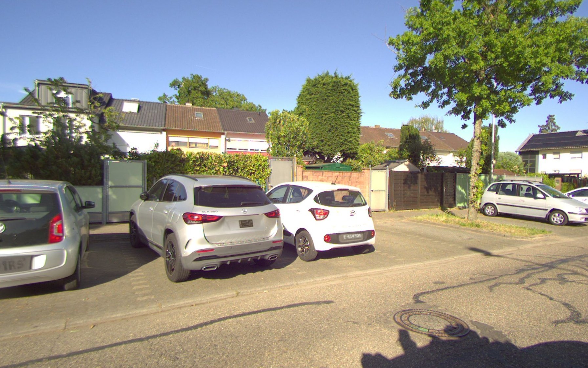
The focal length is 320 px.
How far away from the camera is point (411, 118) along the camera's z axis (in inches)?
2181

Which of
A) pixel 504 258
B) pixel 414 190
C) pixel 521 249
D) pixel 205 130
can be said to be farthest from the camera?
pixel 205 130

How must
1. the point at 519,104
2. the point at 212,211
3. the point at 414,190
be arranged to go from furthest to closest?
the point at 414,190
the point at 519,104
the point at 212,211

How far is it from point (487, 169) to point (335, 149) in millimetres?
10102

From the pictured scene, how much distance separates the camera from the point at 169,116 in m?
29.4

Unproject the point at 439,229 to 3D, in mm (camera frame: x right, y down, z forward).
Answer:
(4729, 1417, 10580)

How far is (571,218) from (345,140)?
12018 millimetres

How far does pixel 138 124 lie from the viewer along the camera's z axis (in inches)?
1051

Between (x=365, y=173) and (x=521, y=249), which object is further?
(x=365, y=173)

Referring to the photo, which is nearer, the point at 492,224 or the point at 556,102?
the point at 492,224

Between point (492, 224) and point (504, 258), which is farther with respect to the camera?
point (492, 224)

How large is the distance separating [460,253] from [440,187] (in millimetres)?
10591

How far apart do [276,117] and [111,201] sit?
9381mm

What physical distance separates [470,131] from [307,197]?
8.38 m

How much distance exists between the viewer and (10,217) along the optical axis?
3.93 meters

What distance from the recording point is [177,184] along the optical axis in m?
5.16

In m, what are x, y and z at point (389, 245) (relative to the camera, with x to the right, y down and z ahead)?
(2.36, 1.45, 8.01)

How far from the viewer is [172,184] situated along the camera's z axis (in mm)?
5277

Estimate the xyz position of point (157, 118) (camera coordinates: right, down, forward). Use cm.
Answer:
(-1196, -550, 2830)

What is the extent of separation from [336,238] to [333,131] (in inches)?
593

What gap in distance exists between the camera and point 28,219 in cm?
407

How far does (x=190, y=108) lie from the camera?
3195cm

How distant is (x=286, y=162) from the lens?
12.3m
